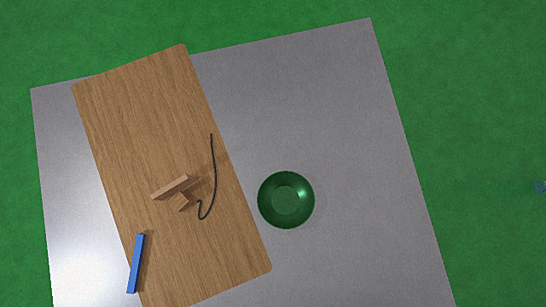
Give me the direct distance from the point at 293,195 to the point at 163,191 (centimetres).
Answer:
around 32 centimeters
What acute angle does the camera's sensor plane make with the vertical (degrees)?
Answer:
around 80°
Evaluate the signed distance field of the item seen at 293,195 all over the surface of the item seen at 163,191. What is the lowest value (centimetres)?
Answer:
around 17 centimeters
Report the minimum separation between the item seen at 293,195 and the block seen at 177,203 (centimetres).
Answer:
around 17 centimeters
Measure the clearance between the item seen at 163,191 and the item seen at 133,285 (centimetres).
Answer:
around 9 centimeters
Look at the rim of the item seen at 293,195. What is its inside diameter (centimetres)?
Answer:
around 14 centimeters
